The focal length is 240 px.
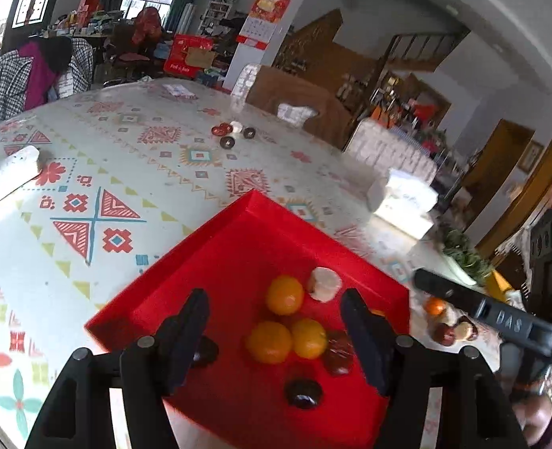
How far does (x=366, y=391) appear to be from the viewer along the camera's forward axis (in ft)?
0.586

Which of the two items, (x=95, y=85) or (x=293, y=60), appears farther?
(x=293, y=60)

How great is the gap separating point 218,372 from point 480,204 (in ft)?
12.615

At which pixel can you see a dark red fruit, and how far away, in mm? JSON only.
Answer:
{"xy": [339, 352], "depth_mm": 181}

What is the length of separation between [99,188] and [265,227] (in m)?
0.212

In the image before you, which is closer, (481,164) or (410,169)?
(410,169)

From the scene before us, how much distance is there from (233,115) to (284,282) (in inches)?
20.05

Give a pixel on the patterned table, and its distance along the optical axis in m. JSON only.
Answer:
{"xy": [118, 183], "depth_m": 0.253}

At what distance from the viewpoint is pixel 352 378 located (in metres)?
0.187

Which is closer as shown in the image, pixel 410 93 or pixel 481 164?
pixel 481 164

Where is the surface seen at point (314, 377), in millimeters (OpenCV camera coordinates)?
(32, 130, 177)

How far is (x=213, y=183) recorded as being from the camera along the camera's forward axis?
1.077 ft

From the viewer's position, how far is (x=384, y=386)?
61mm

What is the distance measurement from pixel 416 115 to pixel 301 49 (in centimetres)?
207.1

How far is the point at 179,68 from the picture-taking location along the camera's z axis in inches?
83.09

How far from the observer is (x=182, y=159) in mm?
342

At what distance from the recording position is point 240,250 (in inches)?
9.98

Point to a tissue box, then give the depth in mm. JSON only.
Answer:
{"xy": [404, 203], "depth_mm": 438}

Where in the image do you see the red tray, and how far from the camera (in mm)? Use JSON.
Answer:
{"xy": [237, 239], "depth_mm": 265}

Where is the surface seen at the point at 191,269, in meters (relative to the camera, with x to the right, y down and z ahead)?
(-0.077, 0.041, 0.212)

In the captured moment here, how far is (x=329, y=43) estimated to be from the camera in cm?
329.5

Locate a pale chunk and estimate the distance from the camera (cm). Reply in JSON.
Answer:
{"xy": [325, 284], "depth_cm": 23.1}
